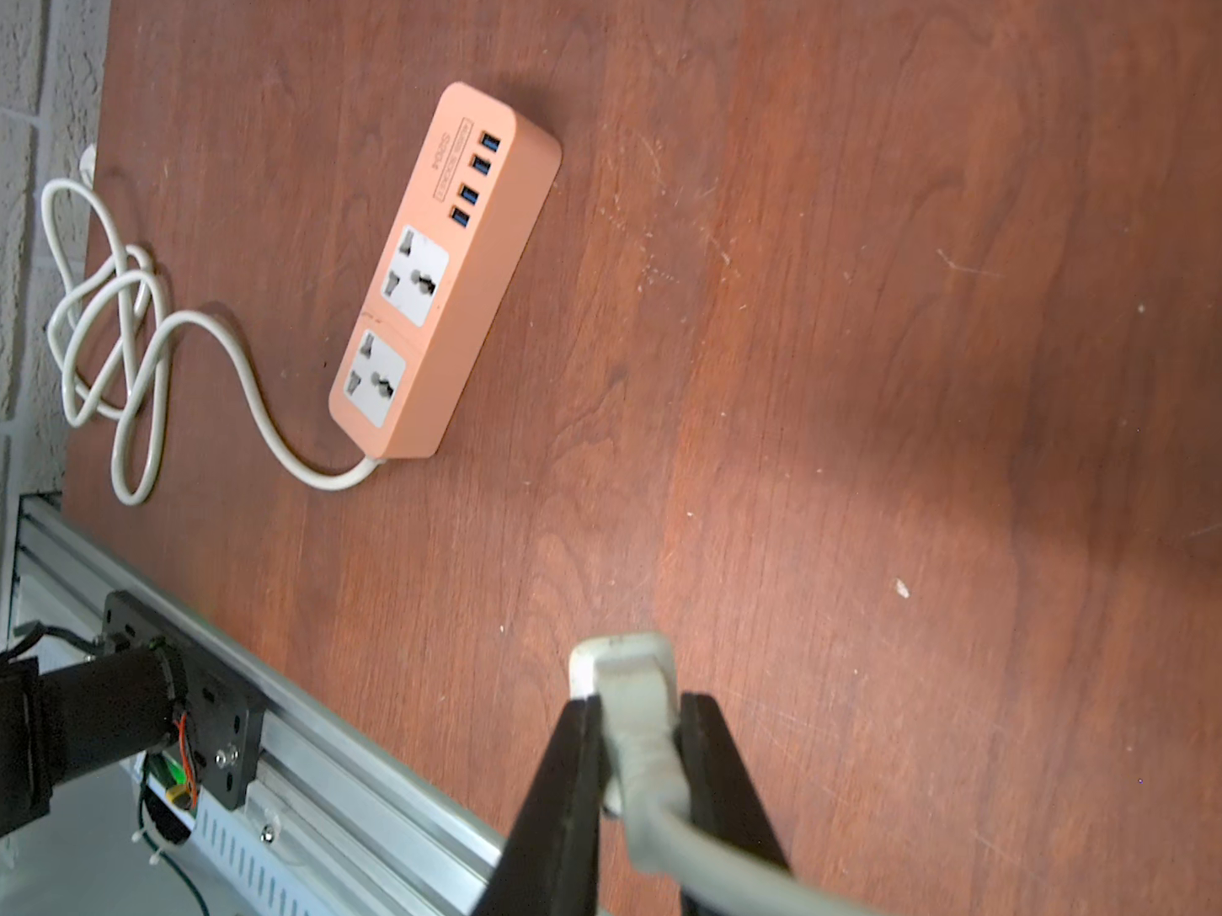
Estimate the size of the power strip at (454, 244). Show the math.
True span ≈ 15.6 cm
Opposite edges: (369, 457), (509, 108)
Span in the image = √((509 - 369)² + (457 - 108)²) = 376 px
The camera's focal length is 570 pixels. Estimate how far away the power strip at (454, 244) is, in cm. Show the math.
Distance from the camera = focal length × true span / span in the image = 570 × 15.6 / 376 = 23.6 cm
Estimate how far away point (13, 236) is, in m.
0.493
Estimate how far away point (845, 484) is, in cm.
19.5
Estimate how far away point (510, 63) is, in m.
0.270
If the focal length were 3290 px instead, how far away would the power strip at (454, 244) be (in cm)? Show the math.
Distance from the camera = focal length × true span / span in the image = 3290 × 15.6 / 376 = 136.5 cm
